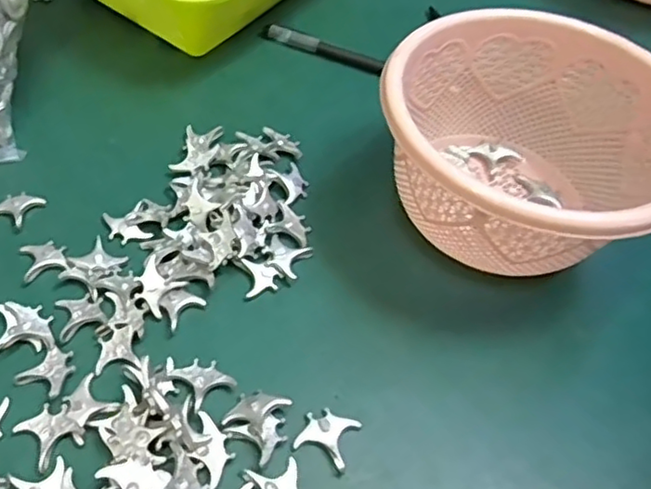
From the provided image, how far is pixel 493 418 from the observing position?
323 mm

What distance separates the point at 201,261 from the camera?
330 millimetres

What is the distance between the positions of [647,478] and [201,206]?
240 mm

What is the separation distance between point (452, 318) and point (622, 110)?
0.15m

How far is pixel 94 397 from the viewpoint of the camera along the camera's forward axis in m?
0.29

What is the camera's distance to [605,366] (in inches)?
13.66

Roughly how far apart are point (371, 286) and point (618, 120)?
161mm

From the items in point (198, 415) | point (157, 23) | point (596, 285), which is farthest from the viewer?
point (157, 23)

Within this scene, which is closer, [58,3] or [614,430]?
[614,430]

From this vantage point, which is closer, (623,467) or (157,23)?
(623,467)

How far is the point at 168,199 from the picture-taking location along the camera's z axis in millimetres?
363

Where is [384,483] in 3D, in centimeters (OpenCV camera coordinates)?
(2.2, 10.2, 29.3)

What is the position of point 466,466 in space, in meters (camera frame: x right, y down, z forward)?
(0.058, 0.096, 0.307)

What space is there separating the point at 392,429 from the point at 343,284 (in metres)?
0.08

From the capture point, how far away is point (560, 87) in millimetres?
384

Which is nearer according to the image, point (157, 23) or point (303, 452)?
point (303, 452)

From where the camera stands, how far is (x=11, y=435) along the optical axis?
27.5cm

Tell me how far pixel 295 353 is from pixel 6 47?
0.26 metres

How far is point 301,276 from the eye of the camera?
0.35 metres

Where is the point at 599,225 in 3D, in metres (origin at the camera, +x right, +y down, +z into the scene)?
(0.107, -0.010, 0.280)

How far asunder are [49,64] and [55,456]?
0.28 meters

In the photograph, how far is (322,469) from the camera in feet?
0.96

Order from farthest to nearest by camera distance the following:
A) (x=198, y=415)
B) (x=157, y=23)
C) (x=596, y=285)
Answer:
(x=157, y=23) → (x=596, y=285) → (x=198, y=415)
